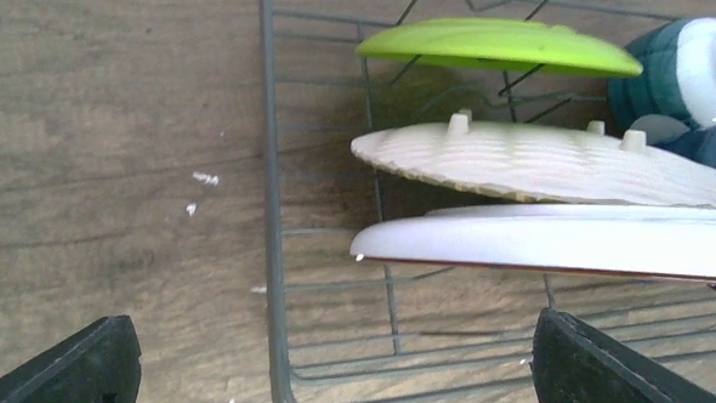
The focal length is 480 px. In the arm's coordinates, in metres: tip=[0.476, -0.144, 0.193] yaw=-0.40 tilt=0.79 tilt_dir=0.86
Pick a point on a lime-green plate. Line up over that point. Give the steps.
Lime-green plate: at (455, 43)
Going straight down, the gripper lands at: (241, 330)
Error right in the picture ≈ 0.076 m
Error up in the picture ≈ 0.120 m
Picture right, in the arm's axes = (cos(yaw), sin(yaw)) = (cos(-0.40), sin(-0.40)) = (0.921, -0.389)
Picture up, in the arm's axes = (-sin(yaw), cos(yaw)) = (0.389, 0.921)
Move = error right × picture right + error up × picture up = 0.076 × (0.921, -0.389) + 0.120 × (0.389, 0.921) = (0.117, 0.081) m
Goal = tip + move = (0.476, -0.144) + (0.117, 0.081) = (0.593, -0.063) m
Distance to move = √(0.117² + 0.081²) = 0.142 m
Lined up before the move (within 0.02 m)? 0.142 ≥ 0.02, so no
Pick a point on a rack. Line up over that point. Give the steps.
Rack: at (407, 356)
Going straight down, the gripper lands at: (241, 330)
Error right in the picture ≈ 0.098 m
Error up in the picture ≈ -0.016 m
Picture right, in the arm's axes = (cos(yaw), sin(yaw)) = (cos(-0.40), sin(-0.40)) = (0.921, -0.389)
Picture up, in the arm's axes = (-sin(yaw), cos(yaw)) = (0.389, 0.921)
Move = error right × picture right + error up × picture up = 0.098 × (0.921, -0.389) + (-0.016) × (0.389, 0.921) = (0.084, -0.053) m
Goal = tip + move = (0.476, -0.144) + (0.084, -0.053) = (0.560, -0.197) m
Distance to move = √(0.084² + (-0.053)²) = 0.099 m
Lined up before the move (within 0.02 m)? 0.099 ≥ 0.02, so no
